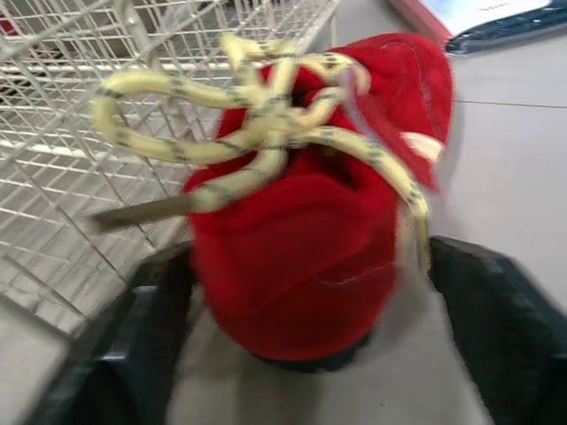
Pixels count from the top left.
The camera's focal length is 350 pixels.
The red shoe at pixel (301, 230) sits 6.8 centimetres from the camera.
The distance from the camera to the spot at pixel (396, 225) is 7.9 centimetres.
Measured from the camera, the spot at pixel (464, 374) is 9.3 centimetres away.
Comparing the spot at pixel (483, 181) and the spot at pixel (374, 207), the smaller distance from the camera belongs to the spot at pixel (374, 207).
